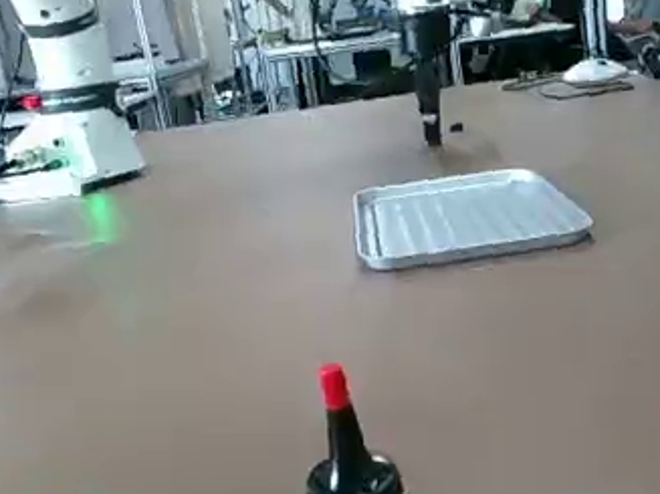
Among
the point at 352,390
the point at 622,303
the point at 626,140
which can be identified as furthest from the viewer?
the point at 626,140

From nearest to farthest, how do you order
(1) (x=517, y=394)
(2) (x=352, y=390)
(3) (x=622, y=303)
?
(1) (x=517, y=394) → (2) (x=352, y=390) → (3) (x=622, y=303)

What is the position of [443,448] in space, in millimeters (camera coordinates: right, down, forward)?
(55, 97, 373)

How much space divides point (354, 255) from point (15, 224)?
0.558 m

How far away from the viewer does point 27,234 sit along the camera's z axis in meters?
0.979

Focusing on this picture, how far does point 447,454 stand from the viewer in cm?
36.7

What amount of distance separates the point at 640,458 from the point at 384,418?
13.1 cm

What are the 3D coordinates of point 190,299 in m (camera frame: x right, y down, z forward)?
(-0.111, 0.042, 0.646)

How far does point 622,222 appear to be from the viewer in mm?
662

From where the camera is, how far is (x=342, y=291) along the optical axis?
0.605 meters

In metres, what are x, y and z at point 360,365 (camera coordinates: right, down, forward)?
(0.019, 0.072, 0.474)

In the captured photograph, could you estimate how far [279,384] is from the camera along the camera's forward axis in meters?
0.468

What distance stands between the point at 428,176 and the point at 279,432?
0.590m

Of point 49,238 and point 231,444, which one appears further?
point 49,238

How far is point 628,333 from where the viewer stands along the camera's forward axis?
45.5 cm

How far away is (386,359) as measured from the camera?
0.477 metres

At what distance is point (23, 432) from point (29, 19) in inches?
33.59

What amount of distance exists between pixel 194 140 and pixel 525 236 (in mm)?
1071

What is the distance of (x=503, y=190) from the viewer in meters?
0.820

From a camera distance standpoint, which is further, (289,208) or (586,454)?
(289,208)

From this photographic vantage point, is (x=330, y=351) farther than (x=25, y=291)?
No

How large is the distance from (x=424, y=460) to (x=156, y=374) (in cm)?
21.6

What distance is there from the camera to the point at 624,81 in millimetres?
1513
